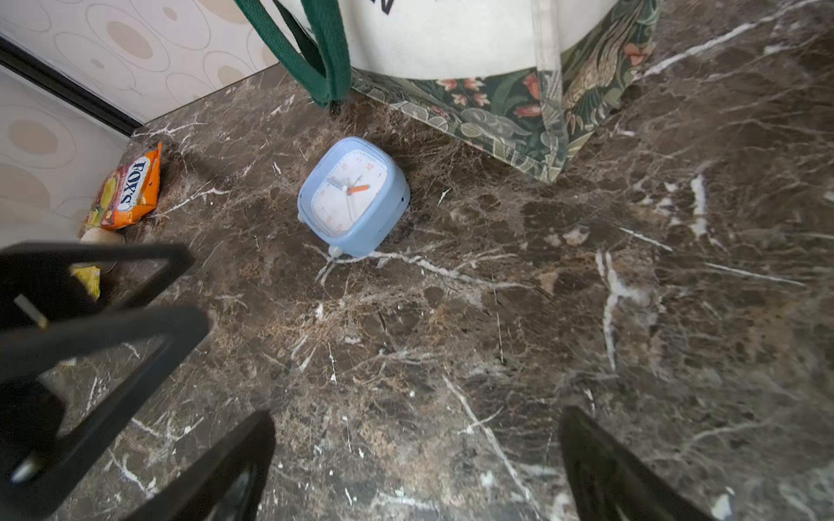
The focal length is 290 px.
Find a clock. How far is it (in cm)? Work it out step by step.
Position in the image: (354, 198)
Edge pixels: (321, 239), (388, 154)
Apparent span = √((388 - 321)² + (239 - 154)²) = 108 px
Physical span ≈ 8.9 cm
Distance = focal length × physical span / apparent span = 290 × 8.9 / 108 = 23.9 cm
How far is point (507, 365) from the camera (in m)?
0.198
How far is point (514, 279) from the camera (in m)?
0.213
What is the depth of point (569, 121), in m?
0.214
